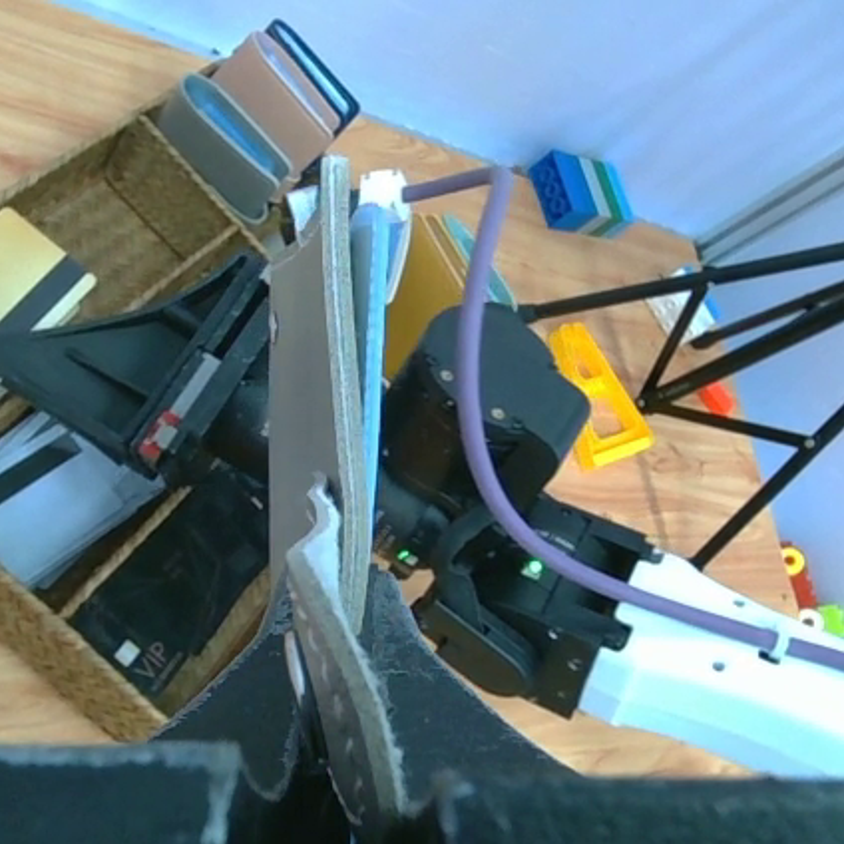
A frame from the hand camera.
### I'd like the real length of the card holder seen at (211, 130), please.
about 7.7 centimeters

### Would a ruler show the card holder seen at (211, 130) as wider than 2.1 centimeters? (Y/N)
Y

### what is distance of the card holder seen at (211, 130) to the camera
about 47.1 centimeters

